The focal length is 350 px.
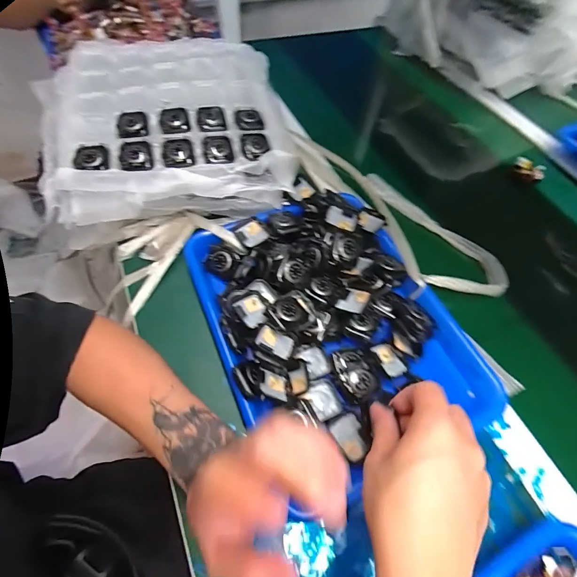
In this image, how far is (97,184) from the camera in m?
0.384

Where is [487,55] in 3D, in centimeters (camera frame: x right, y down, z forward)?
(38.1, -44.8, 66.3)

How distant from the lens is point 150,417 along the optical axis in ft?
0.958

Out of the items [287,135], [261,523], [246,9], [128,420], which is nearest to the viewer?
[261,523]

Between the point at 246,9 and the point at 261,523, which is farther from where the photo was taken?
the point at 246,9

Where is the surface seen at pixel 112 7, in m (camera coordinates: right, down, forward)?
(-0.346, -0.551, 0.676)

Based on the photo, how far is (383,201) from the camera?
0.531 m

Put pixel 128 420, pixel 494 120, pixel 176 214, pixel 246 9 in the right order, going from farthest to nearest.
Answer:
pixel 246 9, pixel 494 120, pixel 176 214, pixel 128 420

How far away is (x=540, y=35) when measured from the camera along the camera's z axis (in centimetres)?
62.6

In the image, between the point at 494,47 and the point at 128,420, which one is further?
the point at 494,47

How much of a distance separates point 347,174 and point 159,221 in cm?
29.4

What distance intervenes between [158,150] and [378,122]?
2.412 feet

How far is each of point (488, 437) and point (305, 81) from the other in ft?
2.891

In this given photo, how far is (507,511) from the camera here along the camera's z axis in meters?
0.315

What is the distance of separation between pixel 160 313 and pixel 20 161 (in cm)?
131.8

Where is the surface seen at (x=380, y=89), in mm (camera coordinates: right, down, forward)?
(241, -521, 907)

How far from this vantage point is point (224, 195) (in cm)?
43.5

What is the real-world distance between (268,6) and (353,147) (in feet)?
2.784

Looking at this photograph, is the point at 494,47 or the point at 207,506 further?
the point at 494,47

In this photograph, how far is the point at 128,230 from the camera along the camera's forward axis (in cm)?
45.1

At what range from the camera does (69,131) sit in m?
0.440

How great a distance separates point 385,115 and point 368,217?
597 millimetres

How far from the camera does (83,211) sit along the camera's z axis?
40.0 centimetres
